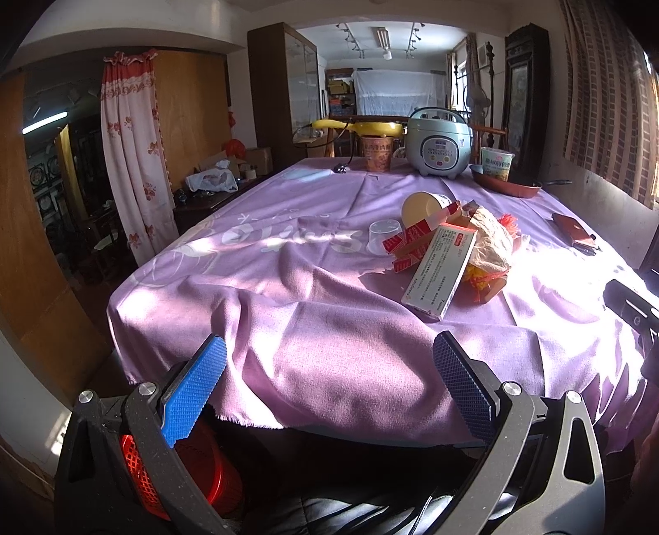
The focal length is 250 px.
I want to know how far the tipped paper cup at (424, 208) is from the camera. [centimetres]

35.0

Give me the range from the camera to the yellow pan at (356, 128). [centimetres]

68.7

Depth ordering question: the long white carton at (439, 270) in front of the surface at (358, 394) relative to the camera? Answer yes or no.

No.

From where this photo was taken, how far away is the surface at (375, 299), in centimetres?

24.3

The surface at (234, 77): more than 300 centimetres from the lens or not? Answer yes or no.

No.

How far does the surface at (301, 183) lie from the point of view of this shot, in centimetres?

64.9

